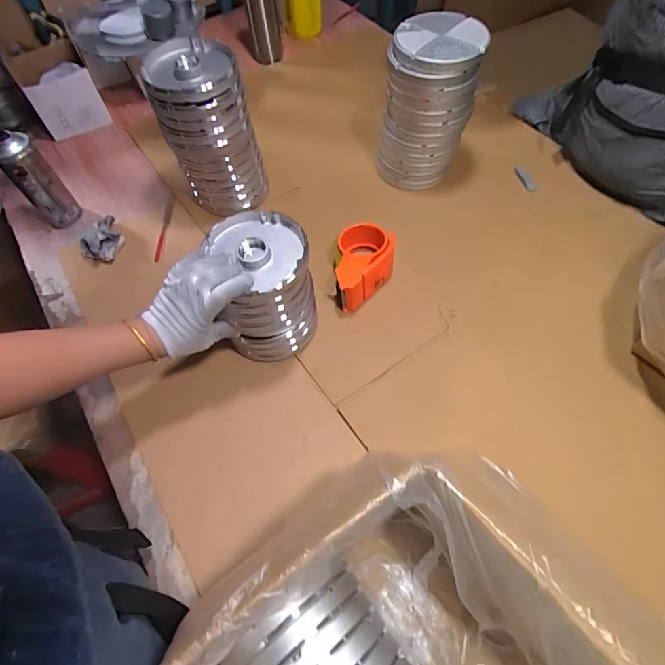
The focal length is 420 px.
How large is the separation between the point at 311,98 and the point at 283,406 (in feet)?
2.356

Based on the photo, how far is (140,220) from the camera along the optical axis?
0.756 metres

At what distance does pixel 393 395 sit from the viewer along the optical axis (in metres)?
0.581

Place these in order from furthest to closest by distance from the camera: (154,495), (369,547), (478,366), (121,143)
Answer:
(121,143) > (478,366) > (154,495) > (369,547)

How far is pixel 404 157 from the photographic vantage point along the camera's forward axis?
28.28 inches

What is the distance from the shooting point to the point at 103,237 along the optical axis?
27.29 inches

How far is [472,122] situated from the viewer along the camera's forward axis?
0.842 meters

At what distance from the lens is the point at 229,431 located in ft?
1.882

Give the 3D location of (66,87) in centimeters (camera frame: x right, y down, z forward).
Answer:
(-52.1, -48.1, 82.5)

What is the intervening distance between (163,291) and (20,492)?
297 millimetres

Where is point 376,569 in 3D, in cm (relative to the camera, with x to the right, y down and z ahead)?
(5.0, 26.8, 47.5)

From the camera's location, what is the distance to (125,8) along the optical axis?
81.8 centimetres

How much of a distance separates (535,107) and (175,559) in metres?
1.002

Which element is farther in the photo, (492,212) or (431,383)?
(492,212)

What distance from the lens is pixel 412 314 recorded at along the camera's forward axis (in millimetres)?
643

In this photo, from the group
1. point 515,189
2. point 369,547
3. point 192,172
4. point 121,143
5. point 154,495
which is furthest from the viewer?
point 121,143

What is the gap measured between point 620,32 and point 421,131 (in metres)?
0.340

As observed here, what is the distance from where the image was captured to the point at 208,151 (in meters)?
0.633

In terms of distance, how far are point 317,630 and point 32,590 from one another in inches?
9.35

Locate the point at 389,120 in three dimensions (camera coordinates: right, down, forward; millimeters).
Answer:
(93, -347, 688)

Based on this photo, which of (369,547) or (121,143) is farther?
(121,143)

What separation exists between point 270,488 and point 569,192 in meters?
0.702

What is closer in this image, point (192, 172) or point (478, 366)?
point (478, 366)
